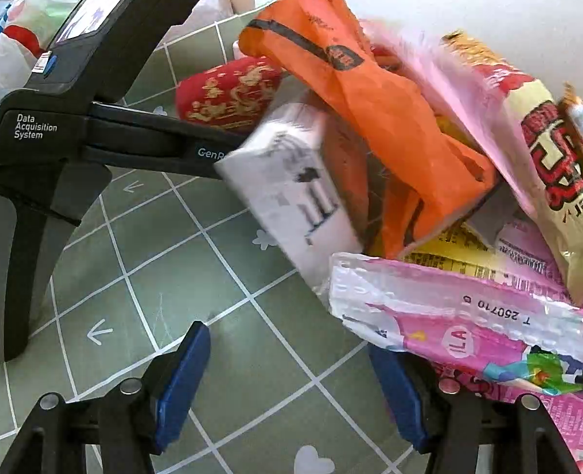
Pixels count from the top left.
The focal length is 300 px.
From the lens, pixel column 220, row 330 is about 13 cm away.
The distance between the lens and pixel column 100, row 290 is 14 cm.
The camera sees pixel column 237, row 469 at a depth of 9 cm.
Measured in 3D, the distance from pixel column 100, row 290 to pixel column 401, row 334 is 15 cm.
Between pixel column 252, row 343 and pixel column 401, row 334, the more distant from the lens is pixel column 252, row 343.
